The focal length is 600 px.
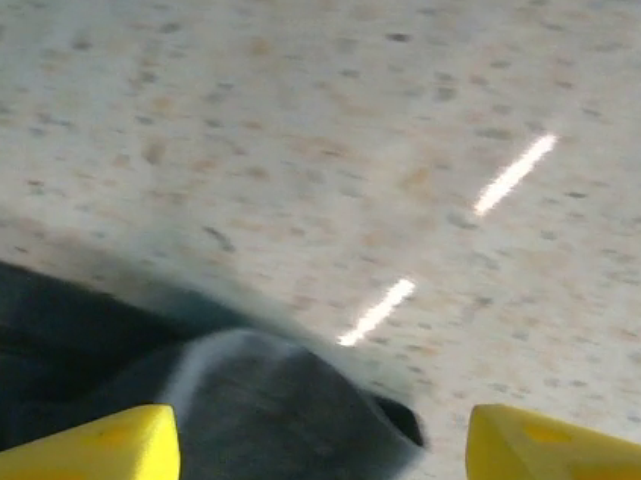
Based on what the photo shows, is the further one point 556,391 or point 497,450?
point 556,391

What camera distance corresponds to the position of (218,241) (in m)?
0.135

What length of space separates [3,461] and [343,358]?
9.1 centimetres

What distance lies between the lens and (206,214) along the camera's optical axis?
0.131 meters

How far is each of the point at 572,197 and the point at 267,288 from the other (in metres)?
0.074

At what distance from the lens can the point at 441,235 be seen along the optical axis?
13.9 centimetres

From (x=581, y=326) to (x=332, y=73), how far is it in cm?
9.2

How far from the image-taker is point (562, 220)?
0.458ft

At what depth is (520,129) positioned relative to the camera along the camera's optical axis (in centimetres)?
12.9

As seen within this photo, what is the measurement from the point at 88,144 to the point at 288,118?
4.2 centimetres

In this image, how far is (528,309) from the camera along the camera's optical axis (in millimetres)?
150

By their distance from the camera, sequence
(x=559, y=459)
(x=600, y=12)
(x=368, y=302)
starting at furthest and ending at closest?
(x=368, y=302)
(x=600, y=12)
(x=559, y=459)

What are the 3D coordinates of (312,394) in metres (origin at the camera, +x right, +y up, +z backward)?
(-0.002, -0.040, -0.156)

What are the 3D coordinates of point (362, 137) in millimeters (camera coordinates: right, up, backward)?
(9, 22, -127)

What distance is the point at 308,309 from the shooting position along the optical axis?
0.474 ft

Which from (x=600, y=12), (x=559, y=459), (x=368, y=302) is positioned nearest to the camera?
(x=559, y=459)

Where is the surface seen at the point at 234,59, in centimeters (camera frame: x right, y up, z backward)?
(-1.7, 3.6, -11.7)

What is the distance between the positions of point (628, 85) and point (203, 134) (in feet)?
0.300

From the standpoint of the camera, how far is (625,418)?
0.554ft

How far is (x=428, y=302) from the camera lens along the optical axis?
146 millimetres

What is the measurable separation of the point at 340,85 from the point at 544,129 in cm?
4.6

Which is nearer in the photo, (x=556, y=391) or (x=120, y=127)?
(x=120, y=127)

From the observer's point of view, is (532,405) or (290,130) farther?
(532,405)
